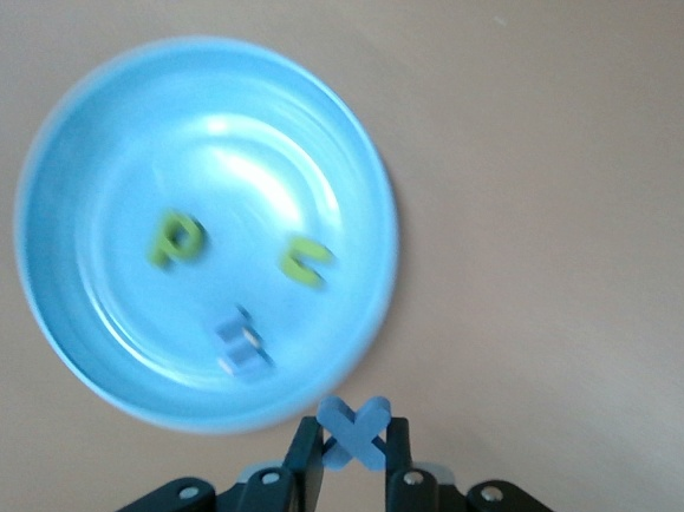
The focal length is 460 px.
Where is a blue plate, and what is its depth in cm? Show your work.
Location: (214, 132)
Edges: (207, 39), (207, 432)
Span in pixels = 432 - 39 = 393 px
Real span ~ 20.0 cm
Depth = focal length * real span / span in pixels = 460 * 20.0 / 393 = 23.4 cm
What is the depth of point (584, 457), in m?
0.249
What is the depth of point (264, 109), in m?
0.244
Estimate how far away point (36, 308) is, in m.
0.237
